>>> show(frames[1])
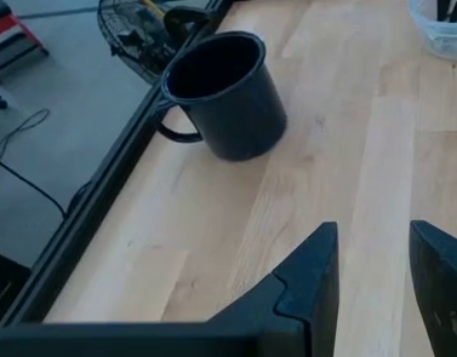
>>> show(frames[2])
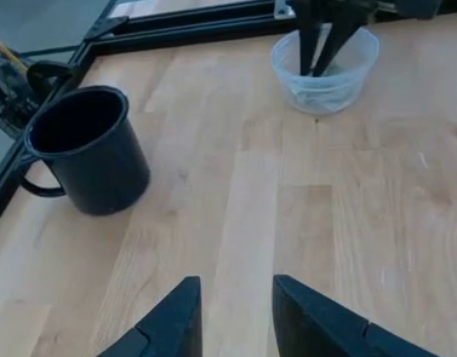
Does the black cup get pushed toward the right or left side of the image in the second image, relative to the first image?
left

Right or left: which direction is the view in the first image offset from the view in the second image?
left

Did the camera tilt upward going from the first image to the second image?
yes

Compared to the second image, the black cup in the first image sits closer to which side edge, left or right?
right

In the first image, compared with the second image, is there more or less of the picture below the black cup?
more

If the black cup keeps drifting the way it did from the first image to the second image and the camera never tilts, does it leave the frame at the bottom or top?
bottom

